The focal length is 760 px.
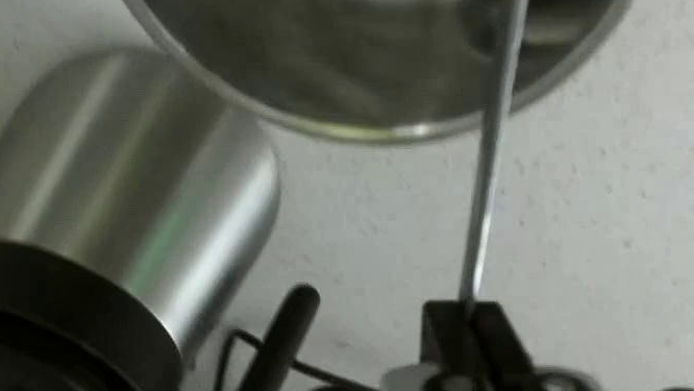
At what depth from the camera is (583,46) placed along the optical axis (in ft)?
0.81

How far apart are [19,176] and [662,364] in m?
0.39

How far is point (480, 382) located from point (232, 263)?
27.0cm

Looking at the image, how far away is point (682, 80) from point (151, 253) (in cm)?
24.9

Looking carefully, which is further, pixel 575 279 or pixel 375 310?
pixel 375 310

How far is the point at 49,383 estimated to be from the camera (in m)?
0.30

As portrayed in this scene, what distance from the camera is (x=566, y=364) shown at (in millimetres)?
496

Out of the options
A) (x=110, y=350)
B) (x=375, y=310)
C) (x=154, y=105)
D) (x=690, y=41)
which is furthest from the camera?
(x=375, y=310)

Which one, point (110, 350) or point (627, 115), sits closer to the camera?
point (110, 350)

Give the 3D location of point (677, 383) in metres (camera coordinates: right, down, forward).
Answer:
(0.209, 0.119, 0.485)

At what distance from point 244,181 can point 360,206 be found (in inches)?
3.02

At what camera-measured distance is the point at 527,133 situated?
388 millimetres

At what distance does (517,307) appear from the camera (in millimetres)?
471

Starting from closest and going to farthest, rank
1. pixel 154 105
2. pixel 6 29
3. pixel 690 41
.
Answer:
pixel 690 41 < pixel 154 105 < pixel 6 29

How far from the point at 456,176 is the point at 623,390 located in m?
0.20

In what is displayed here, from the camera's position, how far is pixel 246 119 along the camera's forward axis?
408 mm

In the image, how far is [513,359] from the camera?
0.443 feet

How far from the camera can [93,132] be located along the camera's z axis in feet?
1.18

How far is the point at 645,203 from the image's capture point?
40.2 cm

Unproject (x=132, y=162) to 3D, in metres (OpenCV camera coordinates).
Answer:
(-0.099, -0.015, 0.353)

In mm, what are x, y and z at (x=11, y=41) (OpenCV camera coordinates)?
(-182, -84, 417)

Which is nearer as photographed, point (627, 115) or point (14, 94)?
point (627, 115)

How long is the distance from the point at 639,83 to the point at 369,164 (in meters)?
0.14
